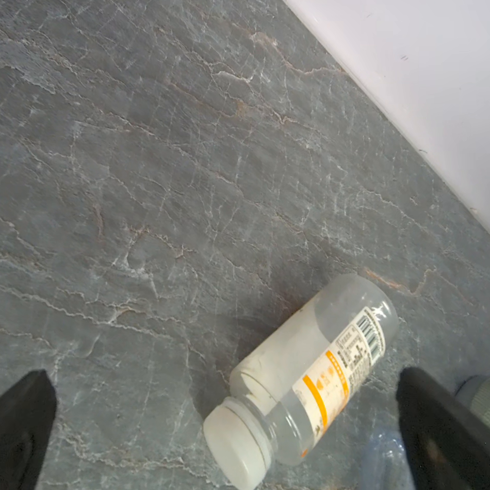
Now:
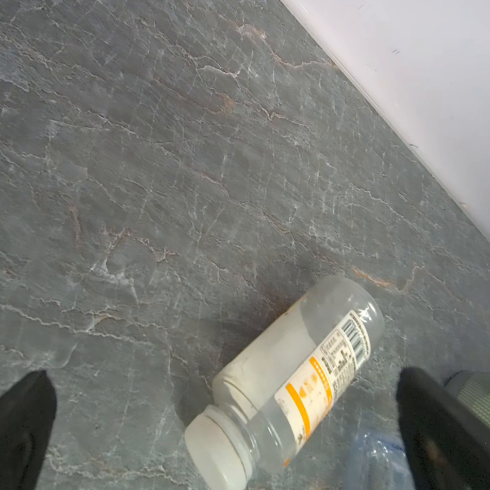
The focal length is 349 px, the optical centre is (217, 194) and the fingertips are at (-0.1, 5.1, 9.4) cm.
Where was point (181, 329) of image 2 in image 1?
[199, 324]
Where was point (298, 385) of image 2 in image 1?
[315, 377]
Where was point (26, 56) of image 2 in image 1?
[52, 61]
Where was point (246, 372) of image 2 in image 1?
[263, 364]
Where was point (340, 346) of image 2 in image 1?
[355, 341]
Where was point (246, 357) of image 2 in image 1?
[263, 351]
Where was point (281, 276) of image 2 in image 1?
[294, 275]
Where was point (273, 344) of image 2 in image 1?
[288, 338]
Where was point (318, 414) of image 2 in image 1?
[335, 407]
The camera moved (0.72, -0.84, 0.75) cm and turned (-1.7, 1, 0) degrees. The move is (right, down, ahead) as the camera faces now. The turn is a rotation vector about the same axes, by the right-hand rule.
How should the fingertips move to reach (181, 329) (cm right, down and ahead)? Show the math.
Match in image 1: (199, 324)
Lens distortion: small
With the camera's turn undone = (199, 324) rotated by (1.7, -1, 0) degrees = (193, 312)
Shift in y = 312 − 329 = -17 px
Pixels from centre = 312 − 194 = 118 px
Depth = (focal length × move down − pixels from centre × move ahead) ÷ shift = (349 × (-0.84) − 118 × 0.75) ÷ (-17) = (-293.16 − 88.5) ÷ (-17) = -381.66 ÷ (-17) = 22.5 cm
Right of the camera ≈ -2.3 cm
Down from the camera ≈ 8.2 cm
Offset = (right, down, depth) − fingertips = (-2.3, 8.2, 22.5) − (-0.1, 5.1, 9.4) = (-2.2, 3.1, 13.1) cm
Between the fingers? no
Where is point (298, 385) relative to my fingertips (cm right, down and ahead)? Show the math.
Match in image 1: (315, 377)
Lens distortion: small
With the camera's turn undone = (315, 377) rotated by (1.7, -1, 0) degrees = (307, 363)
Shift in y = 363 − 385 = -22 px
Pixels from centre = 363 − 194 = 169 px
Depth = (focal length × move down − pixels from centre × move ahead) ÷ shift = (349 × (-0.84) − 169 × 0.75) ÷ (-22) = (-293.16 − 126.75) ÷ (-22) = -419.91 ÷ (-22) = 19.1 cm
Right of the camera ≈ 4.5 cm
Down from the camera ≈ 9.8 cm
Offset = (right, down, depth) − fingertips = (4.5, 9.8, 19.1) − (-0.1, 5.1, 9.4) = (4.6, 4.7, 9.7) cm
Between the fingers? no
